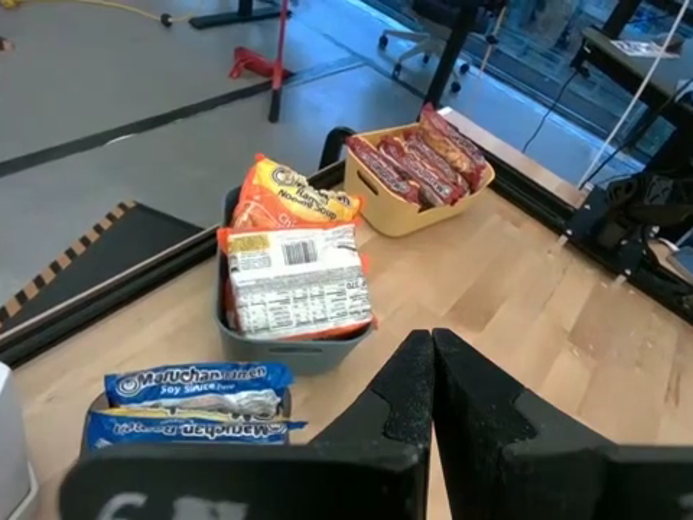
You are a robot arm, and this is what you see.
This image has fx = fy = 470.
### Tell me the distance from the camera to the spot at pixel (511,143).
110.0 inches

### How far is the spot at pixel (251,402) located from the spot at pixel (432,23)?
127.3 inches

### Depth to the spot at pixel (504,184), please.
31.5 inches

### does the spot at pixel (432,23) sit closer to the lens than the spot at pixel (672,267) does
Return a boolean.
false

